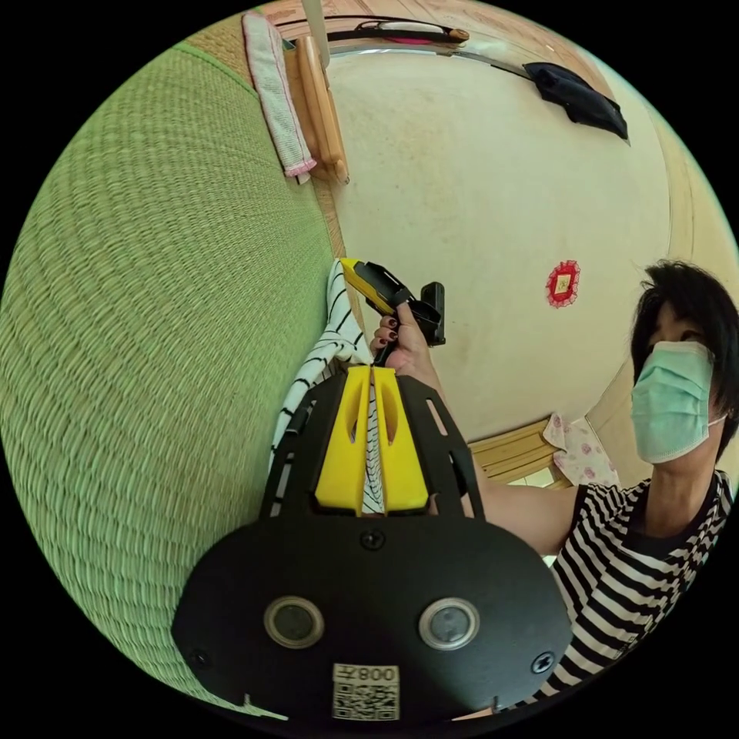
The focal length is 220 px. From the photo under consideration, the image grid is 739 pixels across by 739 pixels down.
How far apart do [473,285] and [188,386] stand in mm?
1310

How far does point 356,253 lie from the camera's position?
0.971 meters

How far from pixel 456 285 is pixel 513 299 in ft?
1.406

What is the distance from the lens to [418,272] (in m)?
1.050

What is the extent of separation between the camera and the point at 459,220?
2.757 ft

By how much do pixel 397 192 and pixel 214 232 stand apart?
38.49 inches

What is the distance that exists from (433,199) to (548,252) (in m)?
0.789

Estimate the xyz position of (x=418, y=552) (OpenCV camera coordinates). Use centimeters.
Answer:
(1.2, 4.6, 4.5)

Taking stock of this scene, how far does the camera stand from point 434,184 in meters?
0.724

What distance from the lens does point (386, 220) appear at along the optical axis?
0.856 meters

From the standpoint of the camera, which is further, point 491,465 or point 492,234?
point 491,465

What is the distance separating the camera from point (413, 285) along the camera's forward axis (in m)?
1.106

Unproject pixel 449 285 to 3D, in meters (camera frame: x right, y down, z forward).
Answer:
(0.431, -0.498, 1.093)

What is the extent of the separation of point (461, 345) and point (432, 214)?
34.04 inches

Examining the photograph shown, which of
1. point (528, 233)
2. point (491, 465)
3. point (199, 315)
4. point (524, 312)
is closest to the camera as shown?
point (199, 315)

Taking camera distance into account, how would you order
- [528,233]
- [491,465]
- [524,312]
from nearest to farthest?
[528,233], [524,312], [491,465]

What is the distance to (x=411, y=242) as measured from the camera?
0.936 meters

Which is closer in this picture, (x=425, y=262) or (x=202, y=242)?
(x=202, y=242)

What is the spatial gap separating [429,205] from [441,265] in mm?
318

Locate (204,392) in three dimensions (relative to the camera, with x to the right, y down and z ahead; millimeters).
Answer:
(-101, 10, 108)

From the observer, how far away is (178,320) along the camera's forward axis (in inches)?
3.68

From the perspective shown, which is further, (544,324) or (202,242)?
(544,324)

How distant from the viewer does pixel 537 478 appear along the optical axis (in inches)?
86.98
